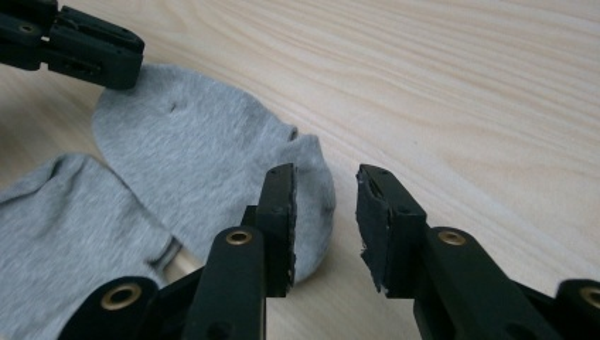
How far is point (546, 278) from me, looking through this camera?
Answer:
11.9 centimetres
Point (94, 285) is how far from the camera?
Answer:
13.4 centimetres
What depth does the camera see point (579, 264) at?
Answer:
12.0 centimetres
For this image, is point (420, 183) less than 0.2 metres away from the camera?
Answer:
yep
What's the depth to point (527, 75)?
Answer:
16.5 centimetres
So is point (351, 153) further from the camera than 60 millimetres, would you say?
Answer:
yep
